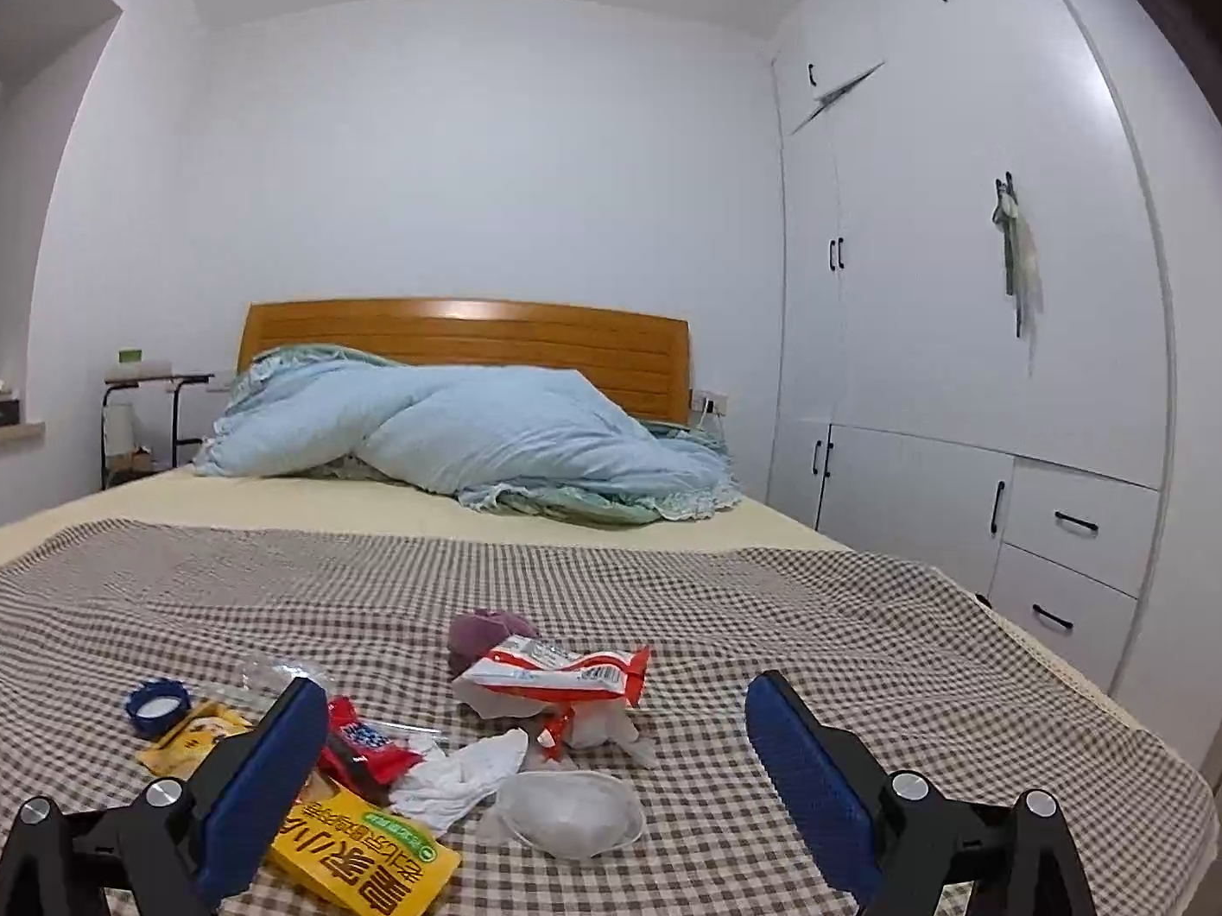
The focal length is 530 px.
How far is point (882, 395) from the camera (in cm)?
132.7
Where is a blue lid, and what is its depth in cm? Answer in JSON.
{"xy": [155, 704], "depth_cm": 29.2}
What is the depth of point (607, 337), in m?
1.873
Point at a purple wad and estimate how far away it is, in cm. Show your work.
Pixel: (486, 631)
Edge pixels: (447, 649), (520, 614)
Apparent span = √((520 − 447)² + (649 − 614)²) = 81 px
Actual span ≈ 6.6 cm
Depth = focal length × actual span ÷ apparent span = 530 × 6.6 ÷ 81 = 43.2 cm
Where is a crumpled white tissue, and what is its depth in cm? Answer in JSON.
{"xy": [465, 776], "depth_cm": 29.7}
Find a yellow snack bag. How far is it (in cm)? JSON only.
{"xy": [361, 862], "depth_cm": 20.1}
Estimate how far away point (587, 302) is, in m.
1.900
